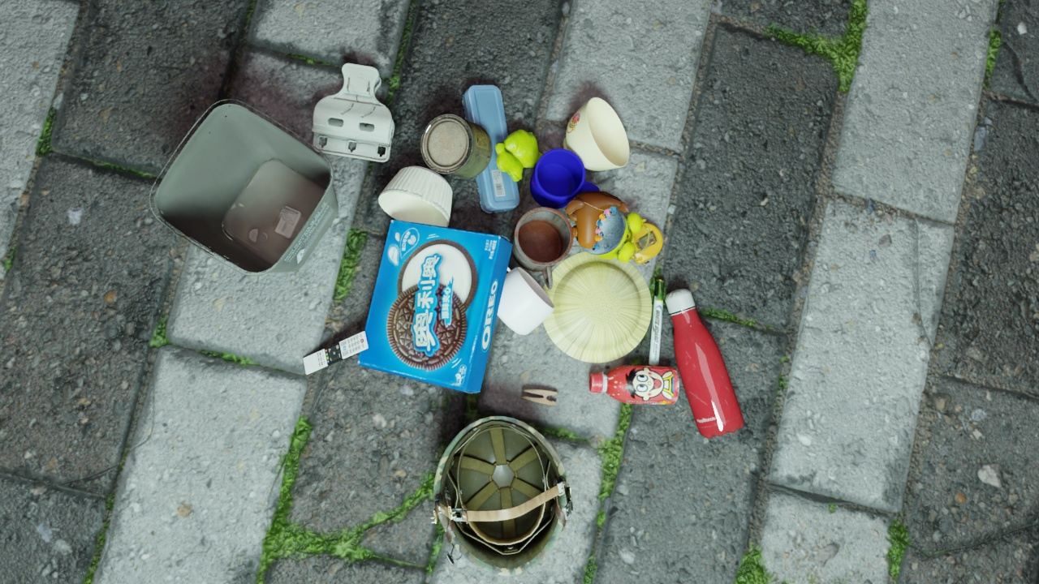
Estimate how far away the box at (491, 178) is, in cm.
122.2
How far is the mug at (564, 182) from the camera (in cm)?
119.3
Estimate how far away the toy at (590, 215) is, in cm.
113.4
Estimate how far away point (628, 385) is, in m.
1.159
